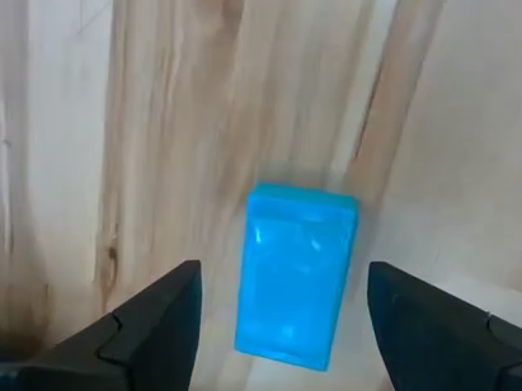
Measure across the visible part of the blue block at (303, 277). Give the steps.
Real span ≈ 3.7 cm
Edge pixels: (241, 266), (345, 285)
Span in pixels = √((345 - 241)² + (285 - 266)²) = 106 px
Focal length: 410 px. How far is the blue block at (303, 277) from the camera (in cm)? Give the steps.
Depth = focal length · real span / span in pixels = 410 · 3.7 / 106 = 14.3 cm
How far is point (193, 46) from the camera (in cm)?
13.9
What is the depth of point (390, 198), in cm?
14.3
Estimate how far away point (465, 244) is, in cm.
14.3
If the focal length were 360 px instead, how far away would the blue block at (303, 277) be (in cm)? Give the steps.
Depth = focal length · real span / span in pixels = 360 · 3.7 / 106 = 12.6 cm
